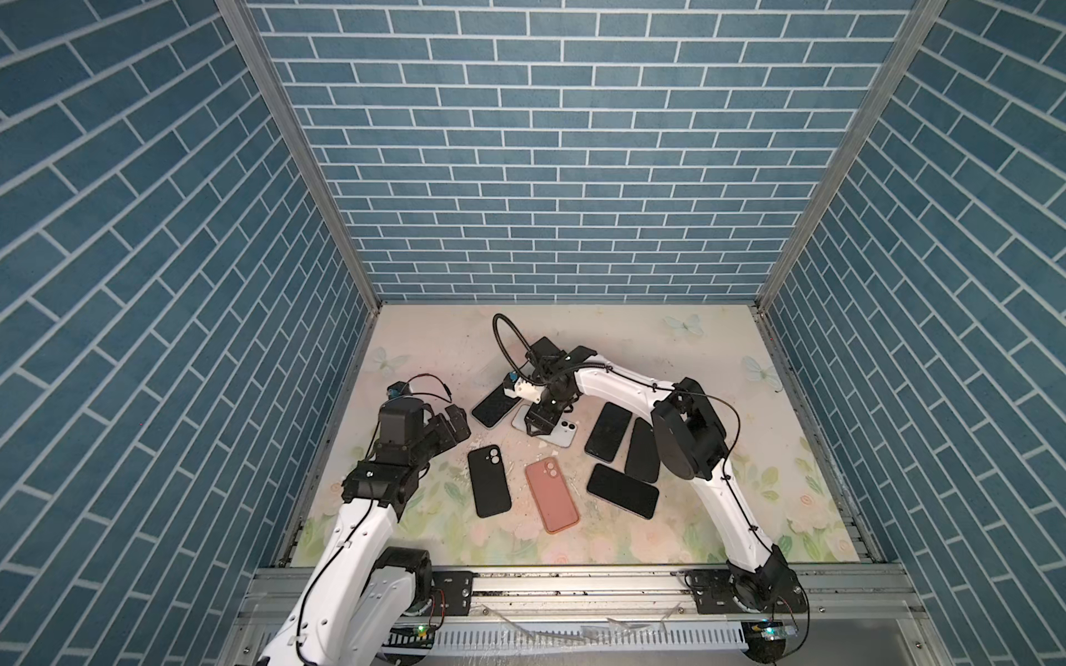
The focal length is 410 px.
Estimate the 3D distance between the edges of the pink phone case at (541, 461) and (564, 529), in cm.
14.8
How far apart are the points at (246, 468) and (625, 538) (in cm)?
72.7
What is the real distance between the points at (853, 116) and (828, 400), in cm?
63.3
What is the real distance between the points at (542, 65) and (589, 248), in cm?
45.0
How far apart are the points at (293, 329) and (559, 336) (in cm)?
64.1
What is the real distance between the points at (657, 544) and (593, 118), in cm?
88.4
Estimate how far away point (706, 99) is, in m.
0.831
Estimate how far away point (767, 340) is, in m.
1.190
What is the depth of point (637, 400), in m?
0.631
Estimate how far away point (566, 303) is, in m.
1.247
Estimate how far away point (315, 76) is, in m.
0.800
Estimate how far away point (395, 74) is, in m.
0.801
